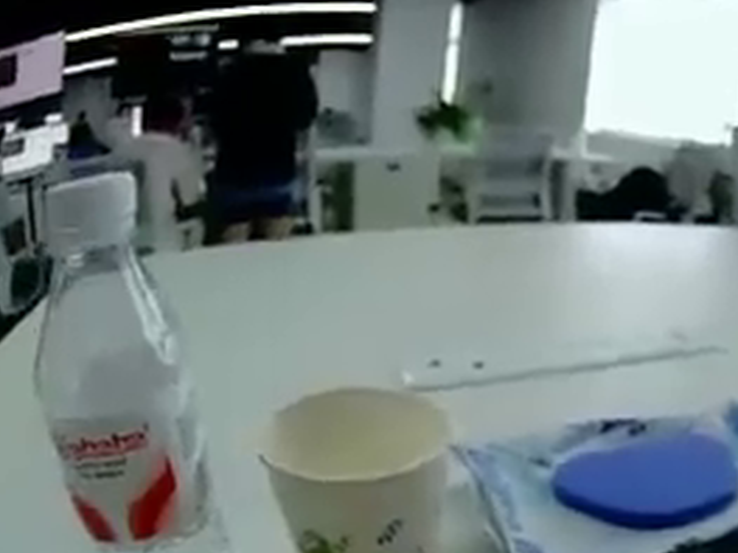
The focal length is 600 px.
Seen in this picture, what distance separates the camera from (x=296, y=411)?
0.766ft

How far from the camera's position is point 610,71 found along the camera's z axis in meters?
4.020

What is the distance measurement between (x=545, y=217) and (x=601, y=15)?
6.688 feet

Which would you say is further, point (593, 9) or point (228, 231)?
point (593, 9)

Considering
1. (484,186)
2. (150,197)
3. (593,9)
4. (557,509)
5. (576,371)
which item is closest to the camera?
(557,509)

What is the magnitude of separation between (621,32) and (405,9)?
2.234 metres

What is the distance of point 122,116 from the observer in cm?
284.8

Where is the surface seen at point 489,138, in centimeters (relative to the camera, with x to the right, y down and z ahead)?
(64.6, -79.2, 331.8)

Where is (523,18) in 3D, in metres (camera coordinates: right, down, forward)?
(1.272, -2.538, 5.298)

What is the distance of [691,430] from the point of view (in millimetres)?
312

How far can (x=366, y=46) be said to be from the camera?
582.7cm

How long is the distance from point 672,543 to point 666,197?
2.546 metres

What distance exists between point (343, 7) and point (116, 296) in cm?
621.2

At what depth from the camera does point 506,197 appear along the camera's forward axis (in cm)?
329.7

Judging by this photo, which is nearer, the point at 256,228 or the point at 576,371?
the point at 576,371

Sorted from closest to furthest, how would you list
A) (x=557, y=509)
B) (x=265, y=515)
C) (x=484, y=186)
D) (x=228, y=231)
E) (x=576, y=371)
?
1. (x=557, y=509)
2. (x=265, y=515)
3. (x=576, y=371)
4. (x=228, y=231)
5. (x=484, y=186)

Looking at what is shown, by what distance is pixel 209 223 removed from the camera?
8.576ft

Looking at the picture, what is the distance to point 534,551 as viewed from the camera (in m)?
0.231

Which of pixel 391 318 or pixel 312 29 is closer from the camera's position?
pixel 391 318

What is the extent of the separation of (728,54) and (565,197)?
1.338 metres

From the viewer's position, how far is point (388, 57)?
213.36 inches

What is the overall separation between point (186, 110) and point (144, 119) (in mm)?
208

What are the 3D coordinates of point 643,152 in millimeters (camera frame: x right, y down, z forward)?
(1735, -868, 3578)
